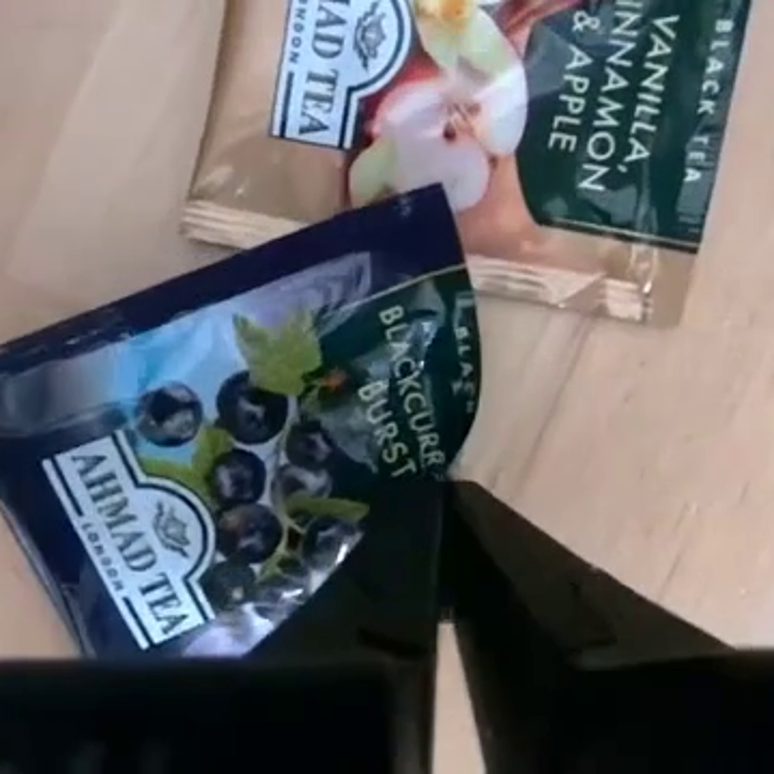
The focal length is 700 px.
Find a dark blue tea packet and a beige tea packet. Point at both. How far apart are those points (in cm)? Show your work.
Dark blue tea packet: at (188, 428), depth ~ 9.0 cm
Beige tea packet: at (575, 132), depth ~ 8.7 cm
Difference across the image ~ 6.2 cm
Depth difference = 9.0 - 8.7 = 0.3 cm
Distance = sqrt(difference across the image**2 + depth difference**2) = sqrt(6.2**2 + 0.3**2) = 6.2 cm
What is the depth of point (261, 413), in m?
0.090
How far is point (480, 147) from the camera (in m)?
0.089
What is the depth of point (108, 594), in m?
0.094
